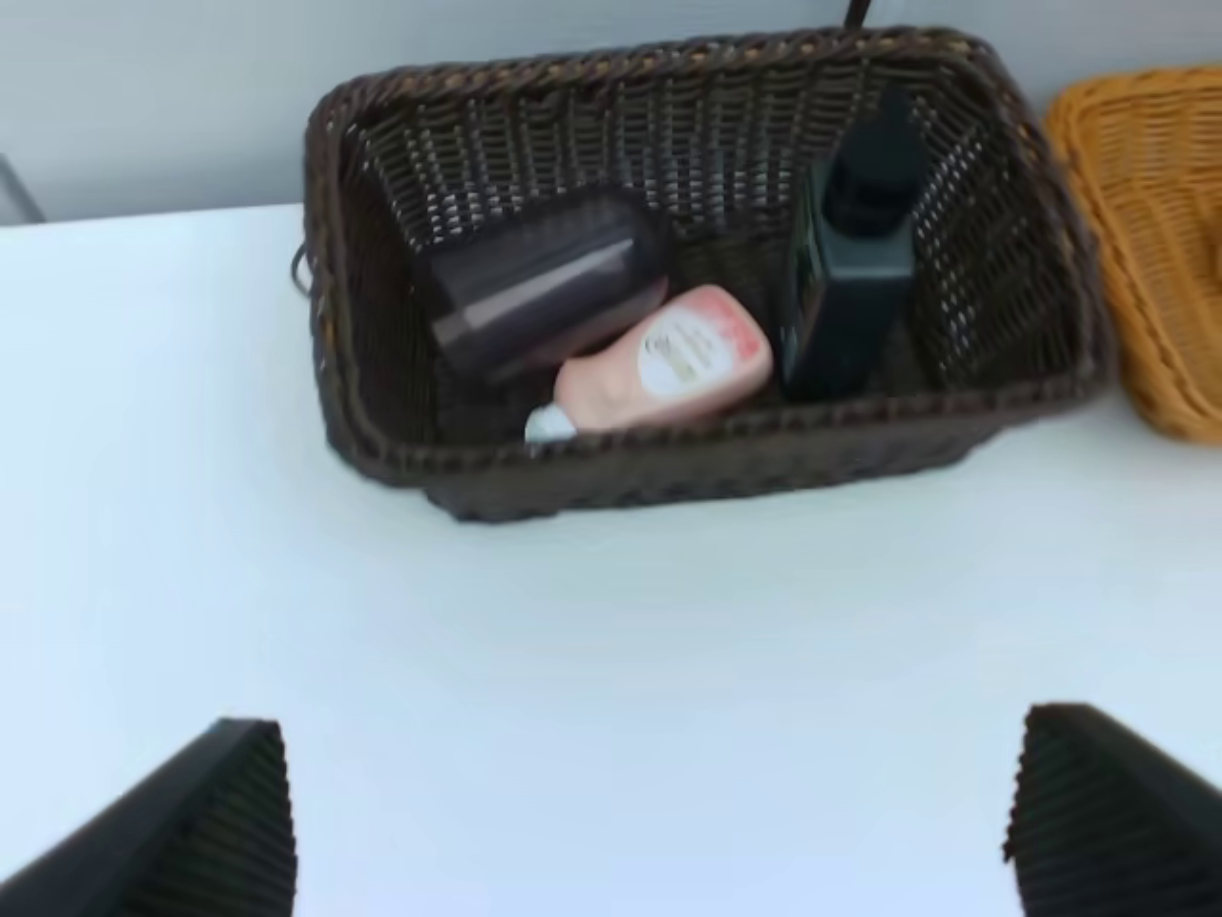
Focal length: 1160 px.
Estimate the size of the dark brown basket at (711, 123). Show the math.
Real size: about 30.7 cm
Edges: (314, 307), (1083, 232)
Size in pixels = sqrt((1083 - 314)^2 + (307 - 232)^2) = 773 px
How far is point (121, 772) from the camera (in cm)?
46.3
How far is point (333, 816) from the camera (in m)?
0.459
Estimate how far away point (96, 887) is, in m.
0.082
